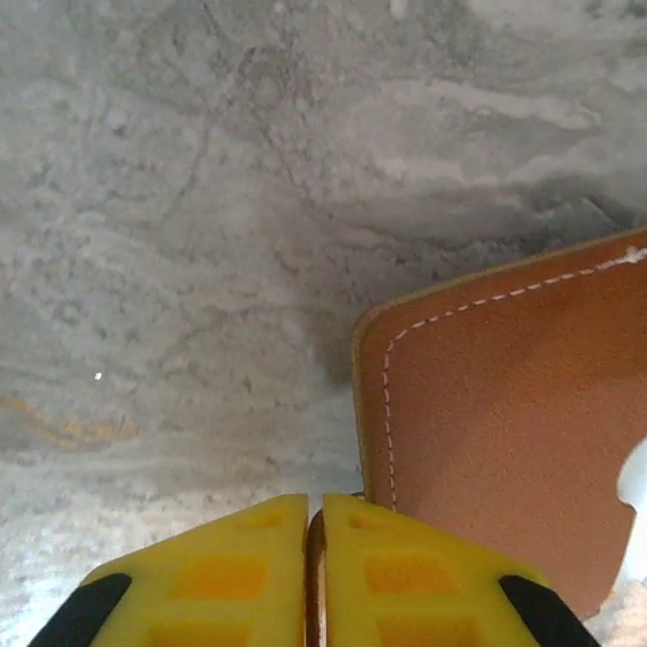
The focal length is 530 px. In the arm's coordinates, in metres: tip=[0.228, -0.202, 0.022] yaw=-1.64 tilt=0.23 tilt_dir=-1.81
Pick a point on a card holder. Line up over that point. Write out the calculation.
Card holder: pixel (516, 446)
Spot straight below the gripper: (302, 480)
Offset right in the picture ≈ 0.036 m
Offset up in the picture ≈ 0.013 m
Picture right, in the arm's axes = (cos(yaw), sin(yaw)) = (cos(-1.64), sin(-1.64)) = (-0.069, -0.998)
Picture up, in the arm's axes = (-sin(yaw), cos(yaw)) = (0.998, -0.069)
Move = offset right · picture right + offset up · picture up = 0.036 · (-0.069, -0.998) + 0.013 · (0.998, -0.069) = (0.010, -0.037) m
New position = tip + move = (0.228, -0.202) + (0.010, -0.037) = (0.238, -0.239) m
Distance to move = √(0.010² + (-0.037)²) = 0.038 m
Lined up before moving (within 0.02 m)? 0.038 ≥ 0.02, so no
